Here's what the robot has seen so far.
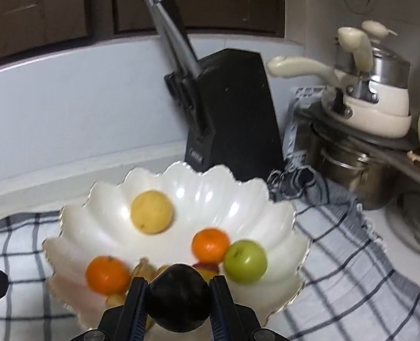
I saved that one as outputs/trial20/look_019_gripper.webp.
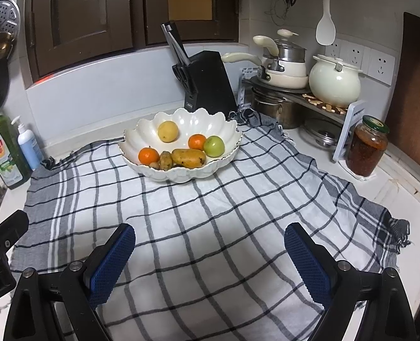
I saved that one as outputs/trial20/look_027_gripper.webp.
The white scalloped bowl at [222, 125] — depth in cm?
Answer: 50.7 centimetres.
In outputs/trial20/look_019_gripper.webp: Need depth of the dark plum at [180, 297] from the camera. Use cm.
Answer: 10.1 centimetres.
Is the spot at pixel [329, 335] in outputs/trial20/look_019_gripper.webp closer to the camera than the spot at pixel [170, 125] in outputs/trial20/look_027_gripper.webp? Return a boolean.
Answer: True
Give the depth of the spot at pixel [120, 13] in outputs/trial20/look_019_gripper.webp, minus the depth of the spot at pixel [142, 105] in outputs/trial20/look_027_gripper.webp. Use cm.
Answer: -17.2 centimetres.
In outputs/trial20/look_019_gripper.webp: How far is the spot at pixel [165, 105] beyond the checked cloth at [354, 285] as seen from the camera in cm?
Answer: 17.5 centimetres.
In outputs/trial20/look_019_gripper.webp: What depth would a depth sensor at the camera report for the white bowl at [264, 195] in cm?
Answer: 36.3 centimetres.
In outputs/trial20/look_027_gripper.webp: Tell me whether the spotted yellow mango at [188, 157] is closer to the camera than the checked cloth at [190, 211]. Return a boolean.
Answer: False
